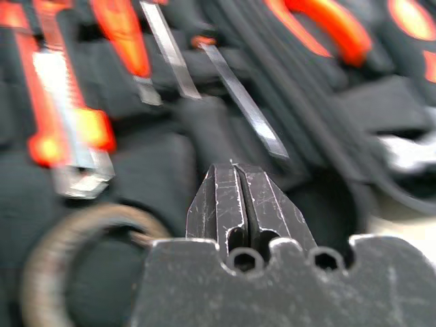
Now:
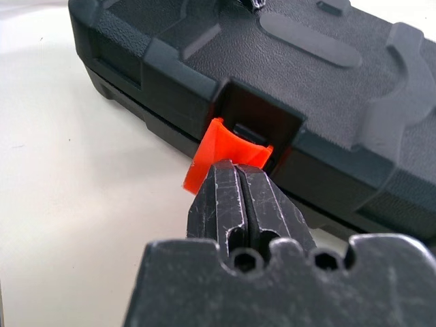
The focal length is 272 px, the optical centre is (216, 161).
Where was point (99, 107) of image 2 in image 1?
hidden
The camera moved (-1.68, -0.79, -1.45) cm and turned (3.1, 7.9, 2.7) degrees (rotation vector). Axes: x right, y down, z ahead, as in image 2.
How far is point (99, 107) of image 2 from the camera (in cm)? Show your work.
Match in image 1: hidden, so can't triangulate
Depth ≈ 17.2 cm
